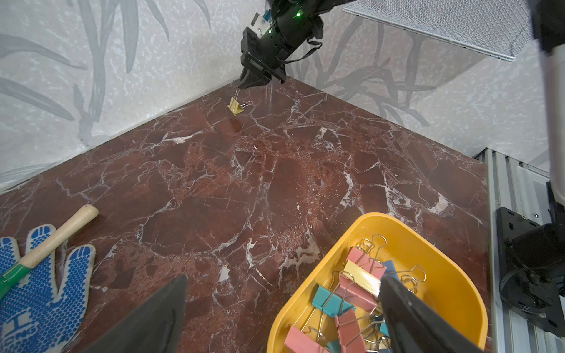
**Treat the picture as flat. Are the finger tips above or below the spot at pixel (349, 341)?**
above

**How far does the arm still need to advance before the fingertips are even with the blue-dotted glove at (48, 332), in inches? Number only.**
2.3

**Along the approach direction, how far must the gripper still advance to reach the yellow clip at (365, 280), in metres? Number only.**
0.116

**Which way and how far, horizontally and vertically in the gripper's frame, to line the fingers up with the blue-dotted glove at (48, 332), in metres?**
0.257 to the left / 0.156 down

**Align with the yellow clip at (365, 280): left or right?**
right

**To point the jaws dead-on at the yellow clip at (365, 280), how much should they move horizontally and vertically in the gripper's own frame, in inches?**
4.5 to the right / 5.9 down

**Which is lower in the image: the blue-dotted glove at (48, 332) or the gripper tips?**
the blue-dotted glove at (48, 332)

